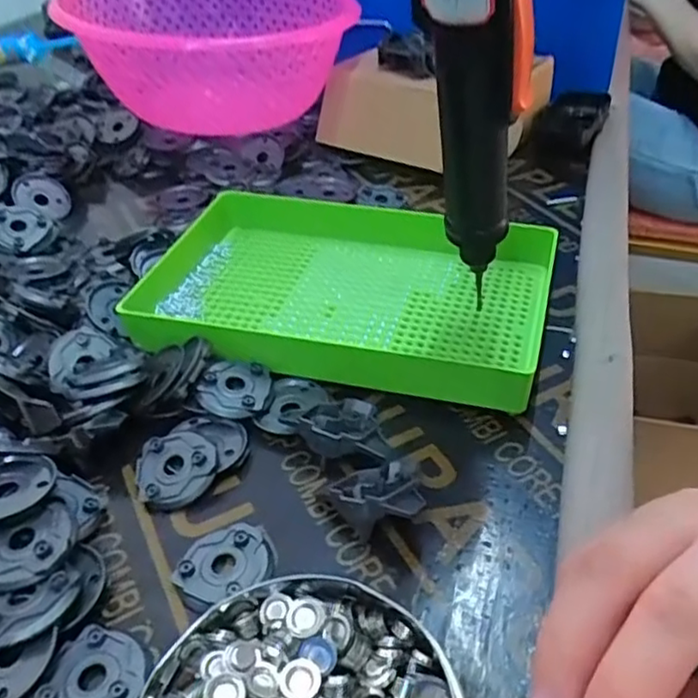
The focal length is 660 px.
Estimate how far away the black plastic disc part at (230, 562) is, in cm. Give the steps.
Edge pixels: (176, 588), (269, 540)
Actual size ≈ 4.7 cm
Apparent size = √((269 - 176)² + (588 - 540)²) = 105 px
Distance from the camera = focal length · actual size / apparent size = 660 · 4.7 / 105 = 29.5 cm
